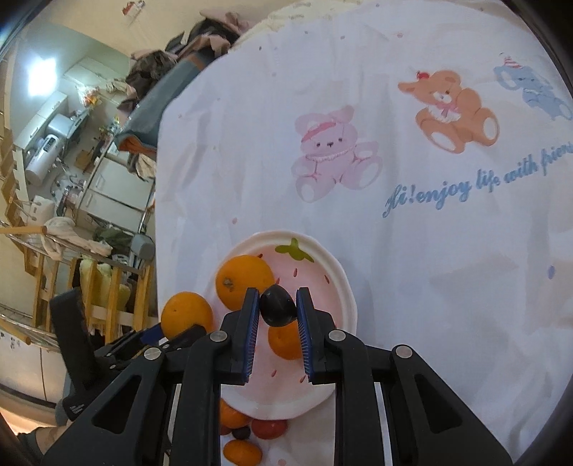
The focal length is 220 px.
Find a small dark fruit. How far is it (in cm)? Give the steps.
Pixel: (278, 305)
Opposite edges: (266, 289), (287, 325)
Size in pixels = √((287 − 266)² + (325 − 289)²) = 42 px
Physical size ≈ 2.2 cm
Distance from the camera = focal length × physical size / size in pixels = 220 × 2.2 / 42 = 11.5 cm
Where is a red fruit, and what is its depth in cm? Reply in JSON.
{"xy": [269, 428], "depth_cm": 15.3}
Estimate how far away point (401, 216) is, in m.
0.161
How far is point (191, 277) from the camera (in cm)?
30.8
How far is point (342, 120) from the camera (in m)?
0.245
